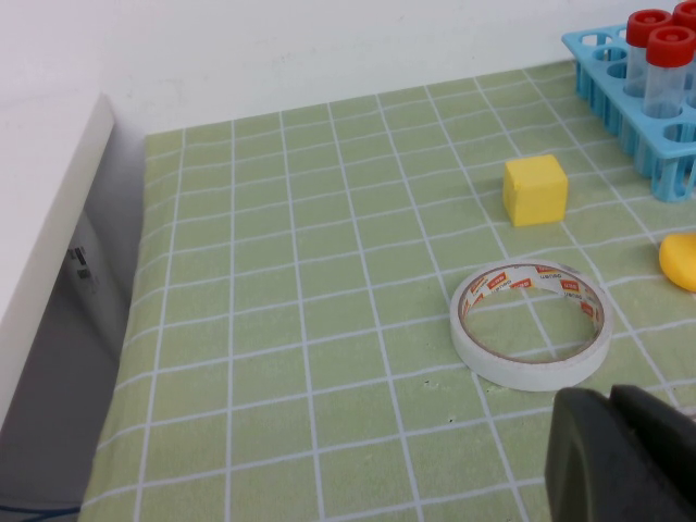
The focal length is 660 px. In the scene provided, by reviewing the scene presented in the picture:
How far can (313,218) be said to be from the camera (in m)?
0.540

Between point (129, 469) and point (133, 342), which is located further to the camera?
point (133, 342)

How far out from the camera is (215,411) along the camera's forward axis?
0.401 meters

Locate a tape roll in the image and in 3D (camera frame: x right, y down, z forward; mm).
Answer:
(529, 323), at (112, 35, 420)

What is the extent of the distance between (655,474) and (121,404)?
0.385 meters

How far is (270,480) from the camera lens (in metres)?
0.360

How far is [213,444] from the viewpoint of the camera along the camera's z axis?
1.256 ft

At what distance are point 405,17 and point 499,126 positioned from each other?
14.3cm

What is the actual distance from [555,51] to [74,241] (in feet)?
1.714

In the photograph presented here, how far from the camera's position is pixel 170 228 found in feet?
1.827

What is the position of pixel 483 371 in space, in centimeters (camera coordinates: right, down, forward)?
(7.7, 6.0, 38.8)

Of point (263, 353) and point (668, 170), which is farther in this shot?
point (668, 170)

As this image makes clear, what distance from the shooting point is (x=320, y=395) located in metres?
0.399

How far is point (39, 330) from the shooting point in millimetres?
445

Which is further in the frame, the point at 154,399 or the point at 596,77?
the point at 596,77

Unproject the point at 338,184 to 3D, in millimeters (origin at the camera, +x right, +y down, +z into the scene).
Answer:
(-11, -73, 575)

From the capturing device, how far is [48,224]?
18.90 inches

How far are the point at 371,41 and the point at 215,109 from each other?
171 mm
